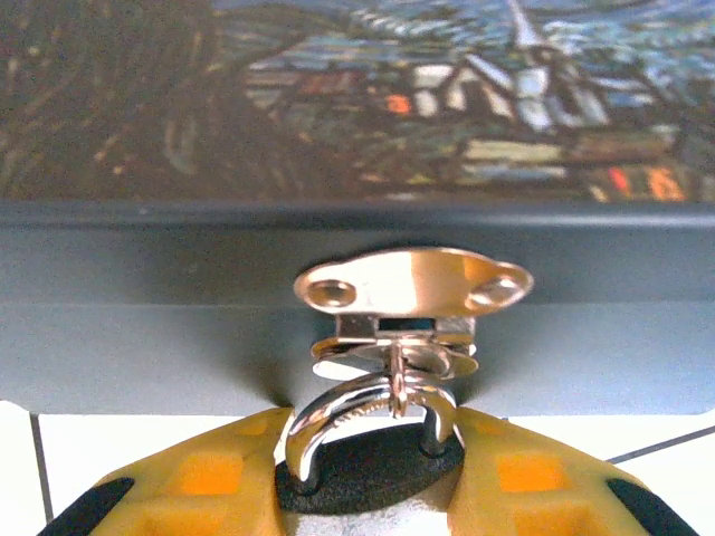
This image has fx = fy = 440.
Query: What depth would a depth sensor at the camera report for the padlock at (358, 471)? Answer in centimetres. Number only.
Result: 7
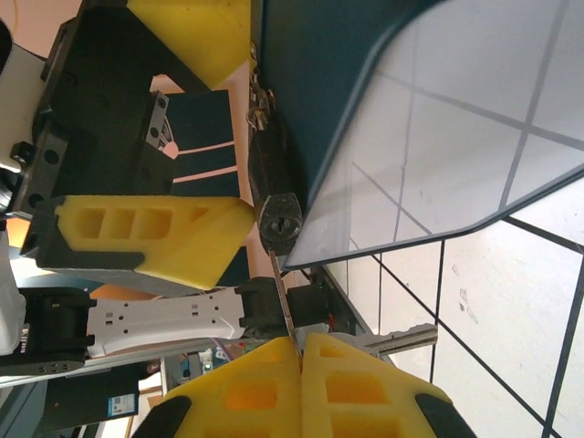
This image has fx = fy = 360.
Query: What depth would a depth sensor at the camera report for the spot at pixel (569, 331)? Answer in centimetres. Number only.
Result: 17
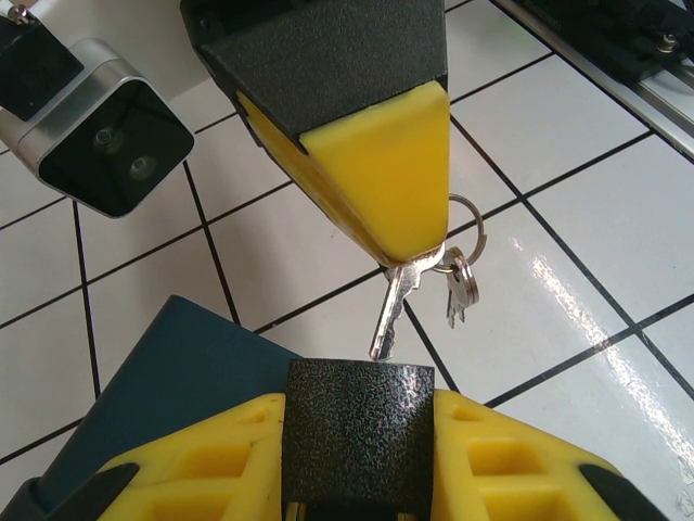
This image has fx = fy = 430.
Query: What depth would a depth sensor at the camera report for the key at (392, 309)? Answer in centimetres. Number only.
Result: 10
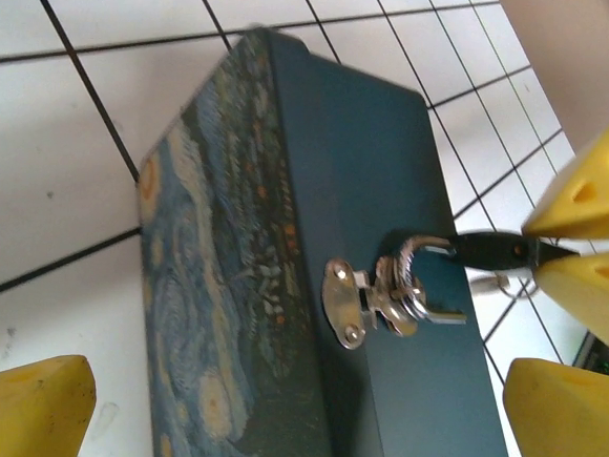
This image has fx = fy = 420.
Query: What depth would a depth sensor at the camera report for the spot at pixel (204, 429)? Answer in centimetres. Number only.
Result: 14
